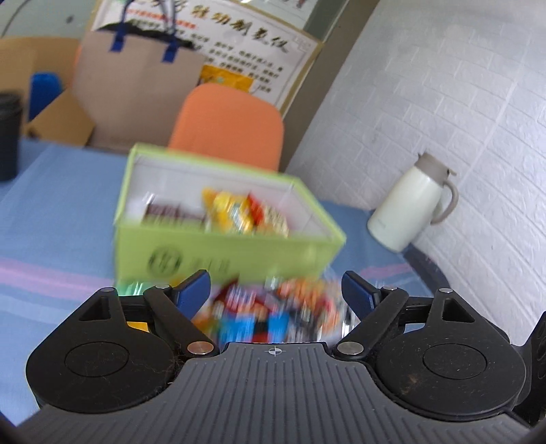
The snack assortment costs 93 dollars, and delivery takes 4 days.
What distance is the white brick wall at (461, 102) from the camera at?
~54.9 centimeters
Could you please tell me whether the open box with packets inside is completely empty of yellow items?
No, it isn't.
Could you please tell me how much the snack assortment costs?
The snack assortment costs 93 dollars.
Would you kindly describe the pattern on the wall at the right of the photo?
The wall has a pale brick pattern.
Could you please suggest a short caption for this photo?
Gripper facing colourful packets on a desk
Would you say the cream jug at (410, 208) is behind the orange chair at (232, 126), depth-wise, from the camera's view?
No
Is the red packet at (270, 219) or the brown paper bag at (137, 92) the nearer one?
The red packet
